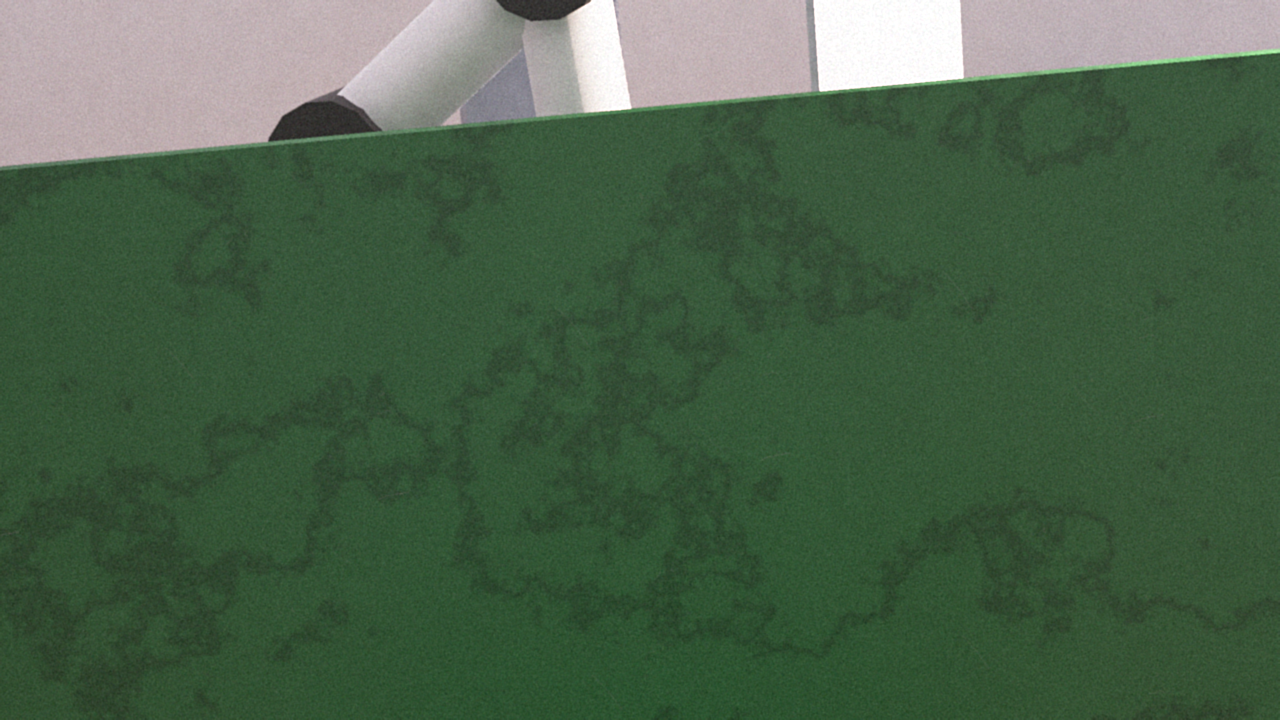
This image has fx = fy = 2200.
<question>What's the distance from my viewpoint to pixel column 1004, row 55, in m? Answer in JSON.</question>
<answer>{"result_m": 5.37}</answer>
<question>Pixel column 929, row 204 from pixel column 251, row 127, distance, in m? Answer in JSON.</question>
<answer>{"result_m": 3.94}</answer>
<question>Ranking pixel column 539, row 16 and pixel column 738, row 346 by distance from the camera, which comes out farther? Answer in JSON.</question>
<answer>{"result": "pixel column 539, row 16"}</answer>
<question>How far away does pixel column 251, row 127 sit from the point where this was shot, in m? Answer in JSON.</question>
<answer>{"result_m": 5.13}</answer>
<question>At what distance from the camera does pixel column 684, row 478 appear, in m? Answer in JSON.</question>
<answer>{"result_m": 1.41}</answer>
<question>i need the depth for pixel column 929, row 204
Answer in m. Answer in JSON.</question>
<answer>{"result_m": 1.38}</answer>
<question>Now find how far pixel column 1004, row 55 is from pixel column 738, row 346. Answer in m. Answer in JSON.</question>
<answer>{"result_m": 4.13}</answer>
